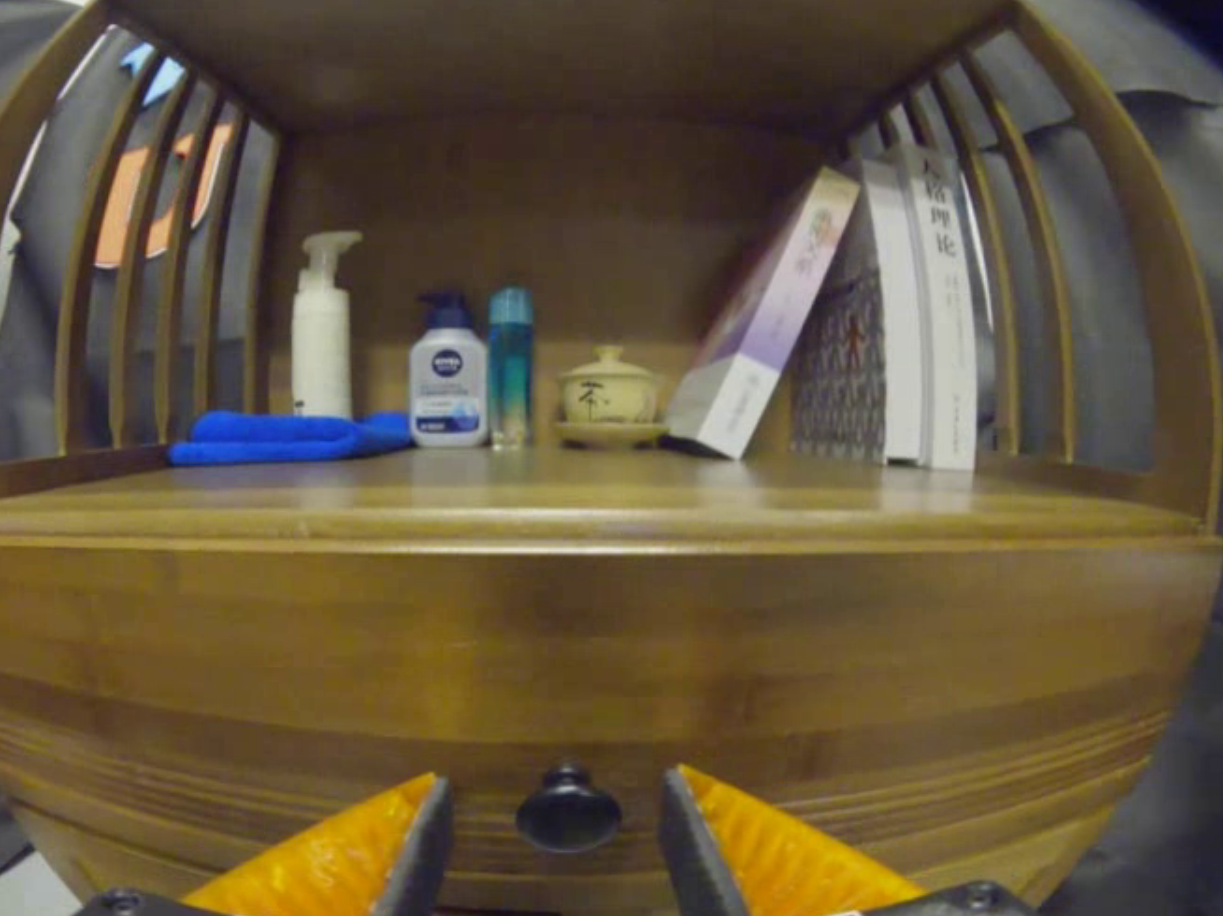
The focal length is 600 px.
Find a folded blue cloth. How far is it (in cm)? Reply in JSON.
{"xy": [288, 436], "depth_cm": 35.9}
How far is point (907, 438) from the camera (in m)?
0.331
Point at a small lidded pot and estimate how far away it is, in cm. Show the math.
Location: (610, 393)
Edges: (560, 396), (657, 396)
Span in pixels = 657 − 560 = 97 px
True span ≈ 7.1 cm
Distance = focal length × true span ÷ span in pixels = 600 × 7.1 ÷ 97 = 43.9 cm
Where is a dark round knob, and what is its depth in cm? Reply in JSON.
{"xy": [567, 812], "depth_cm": 13.7}
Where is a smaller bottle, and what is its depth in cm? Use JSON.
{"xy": [447, 372], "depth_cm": 45.0}
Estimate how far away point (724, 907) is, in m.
0.079
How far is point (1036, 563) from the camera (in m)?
0.139
